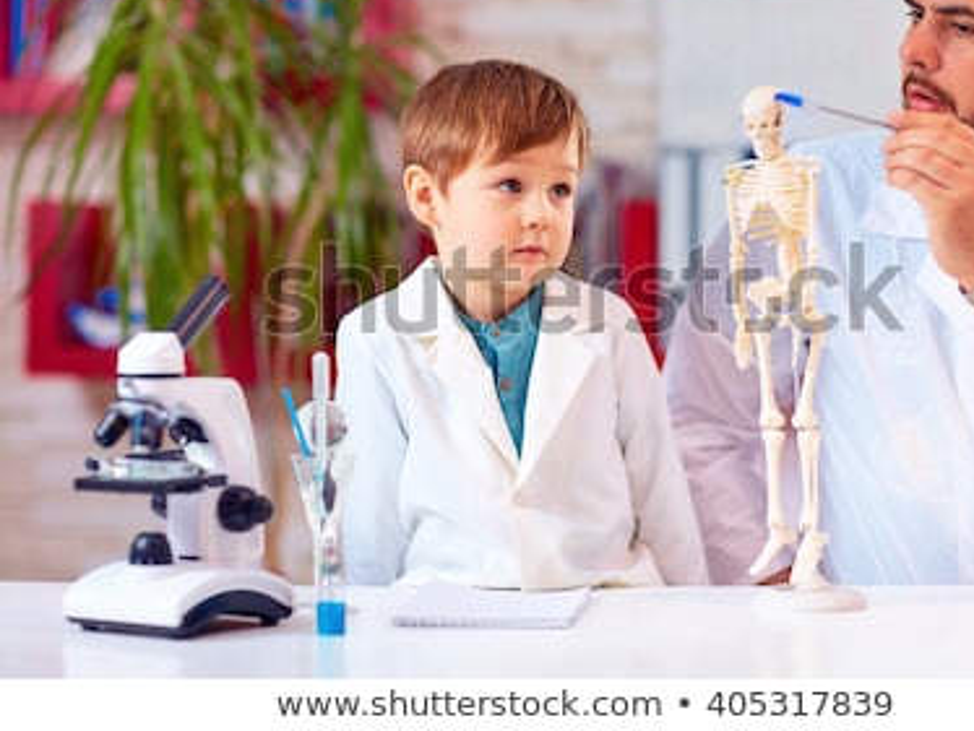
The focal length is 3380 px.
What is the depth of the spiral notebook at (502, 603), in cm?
330.7
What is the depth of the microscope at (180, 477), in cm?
320.4
